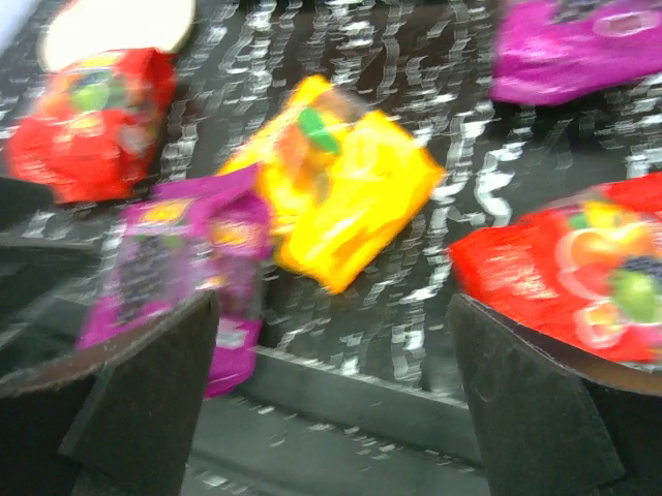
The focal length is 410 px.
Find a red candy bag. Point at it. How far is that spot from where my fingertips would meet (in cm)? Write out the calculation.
Where the fingertips would meet: at (330, 305), depth ≈ 14.9 cm
Red candy bag: at (86, 142), depth ≈ 39.4 cm
Ahead = object depth - fingertip depth = 39.4 - 14.9 = 24.5 cm
Right of the fingertips ≈ -24.3 cm
Down from the fingertips ≈ -12.8 cm
Total distance = √(ahead² + right² + down²) = √(24.5² + (-24.3)² + (-12.8)²) = 36.8 cm
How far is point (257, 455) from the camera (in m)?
0.313
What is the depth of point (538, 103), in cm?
36.0
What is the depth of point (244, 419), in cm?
32.6
